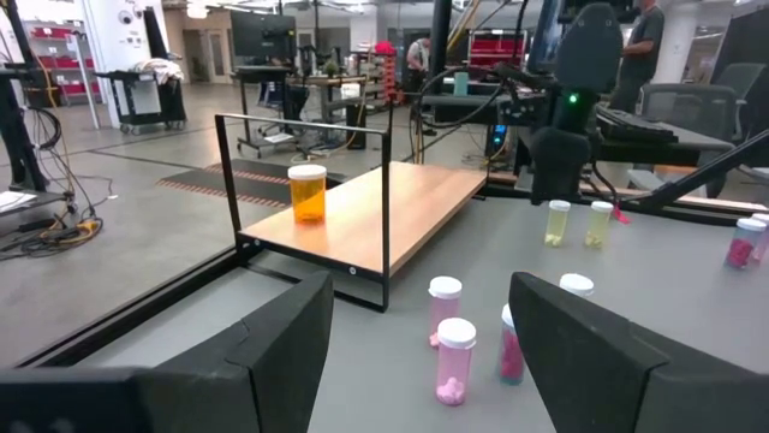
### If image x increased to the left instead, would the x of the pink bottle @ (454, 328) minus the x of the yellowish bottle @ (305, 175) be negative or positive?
Negative.

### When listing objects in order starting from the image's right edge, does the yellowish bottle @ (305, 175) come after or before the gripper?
After.

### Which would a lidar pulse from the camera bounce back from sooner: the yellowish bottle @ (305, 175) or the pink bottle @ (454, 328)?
The pink bottle.

